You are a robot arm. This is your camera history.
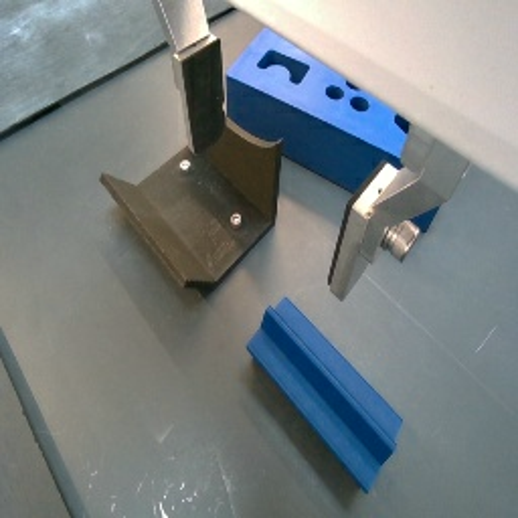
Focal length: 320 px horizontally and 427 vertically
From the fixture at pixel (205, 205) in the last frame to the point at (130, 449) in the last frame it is 16.7 cm.
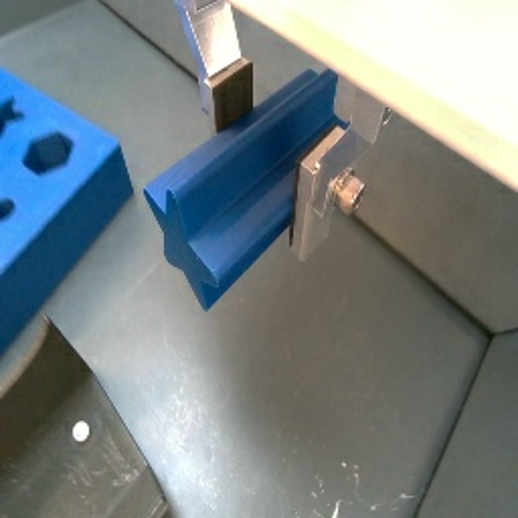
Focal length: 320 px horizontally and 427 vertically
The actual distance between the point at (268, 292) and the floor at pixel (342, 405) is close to 9.4 cm.
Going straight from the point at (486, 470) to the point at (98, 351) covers 28.7 cm.
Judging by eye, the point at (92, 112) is 38.2 cm from the camera.
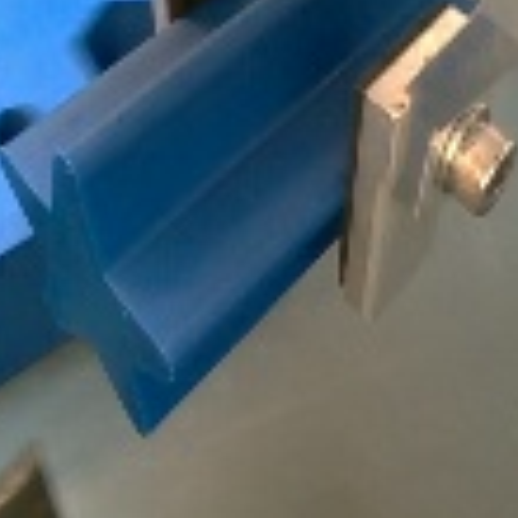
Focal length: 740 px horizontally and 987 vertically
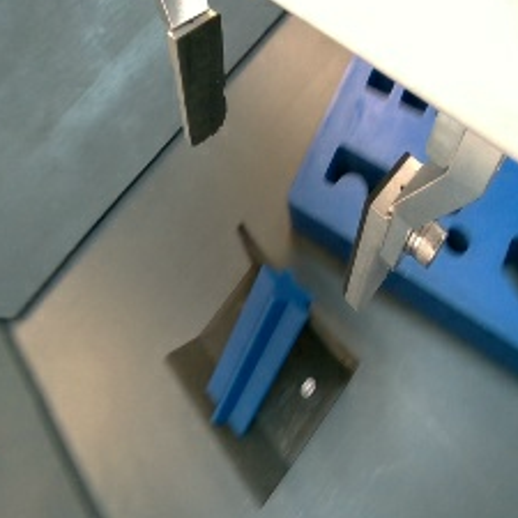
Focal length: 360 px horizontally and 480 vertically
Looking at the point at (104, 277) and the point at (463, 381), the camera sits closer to the point at (463, 381).
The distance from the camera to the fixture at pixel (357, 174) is 33.4 cm.
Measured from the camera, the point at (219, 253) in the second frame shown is 10.6 cm away.
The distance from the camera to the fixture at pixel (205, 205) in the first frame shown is 30.2 cm.
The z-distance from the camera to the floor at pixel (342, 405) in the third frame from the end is 24.5 cm.
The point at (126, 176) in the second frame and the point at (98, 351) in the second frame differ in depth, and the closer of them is the point at (98, 351) in the second frame.
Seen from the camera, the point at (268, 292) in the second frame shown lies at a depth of 28.5 cm.
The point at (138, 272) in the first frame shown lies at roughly 27.7 cm from the camera.
